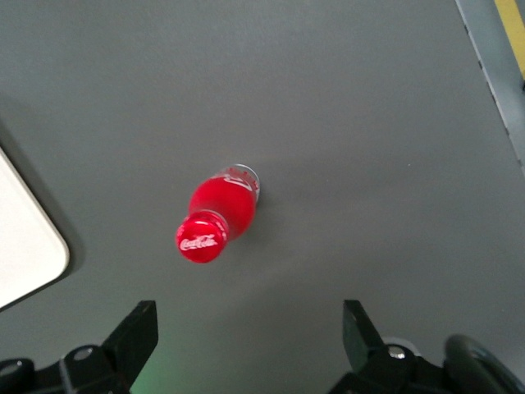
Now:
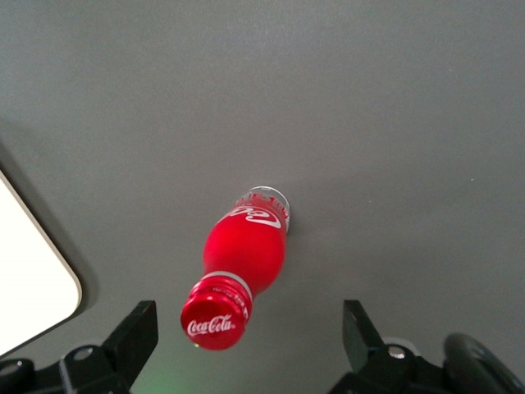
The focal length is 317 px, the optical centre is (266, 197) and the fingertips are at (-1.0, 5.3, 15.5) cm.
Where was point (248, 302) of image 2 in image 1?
[226, 231]
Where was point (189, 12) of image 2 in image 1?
[179, 11]
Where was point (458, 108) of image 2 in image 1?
[400, 105]
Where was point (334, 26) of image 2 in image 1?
[301, 32]
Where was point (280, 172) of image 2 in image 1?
[252, 153]
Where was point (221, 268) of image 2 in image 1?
[207, 208]
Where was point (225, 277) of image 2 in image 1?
[209, 212]
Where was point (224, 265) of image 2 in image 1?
[207, 208]
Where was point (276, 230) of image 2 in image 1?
[248, 191]
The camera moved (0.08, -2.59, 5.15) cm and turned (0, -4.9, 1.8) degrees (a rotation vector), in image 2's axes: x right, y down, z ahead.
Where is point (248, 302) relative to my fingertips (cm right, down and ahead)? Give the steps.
Match in image 1: (226, 231)
Lens distortion: small
With the camera's turn undone = (226, 231) rotated by (0, 4.9, -1.8) degrees = (254, 232)
Parallax in y = 232 - 302 = -70 px
Pixels from centre = 232 - 197 = 35 px
Depth = (focal length · move down - pixels from centre · move ahead) / parallax = (317 · (-2.59) - 35 · 5.15) / (-70) = (-821.03 - 180.25) / (-70) = -1001.28 / (-70) = 14.3 cm
Right of the camera = (x - centre x) · depth / focal length = (248 - 266) · 14.3 / 317 = -0.8 cm
Down from the camera = (y - centre y) · depth / focal length = (302 - 197) · 14.3 / 317 = 4.7 cm
Offset = (right, down, depth) - fingertips = (-0.8, 4.7, 14.3) - (-1.0, 5.3, 15.5) = (0.2, -0.6, -1.2) cm
Between the fingers? yes
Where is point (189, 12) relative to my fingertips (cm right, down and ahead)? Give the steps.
Match in image 1: (179, 11)
Lens distortion: small
With the camera's turn undone = (179, 11) rotated by (0, 4.9, -1.8) degrees = (202, 17)
Parallax in x = 202 - 189 = 13 px
Pixels from centre = 202 - 266 = -64 px
Depth = (focal length · move right - pixels from centre · move ahead) / parallax = (317 · 0.08 - (-64) · 5.15) / 13 = (25.36 - (-329.6)) / 13 = 354.96 / 13 = 27.3 cm
Right of the camera ≈ -6.7 cm
Down from the camera ≈ -16.1 cm
Offset = (right, down, depth) - fingertips = (-6.7, -16.1, 27.3) - (-1.0, 5.3, 15.5) = (-5.7, -21.4, 11.8) cm
Between the fingers? no
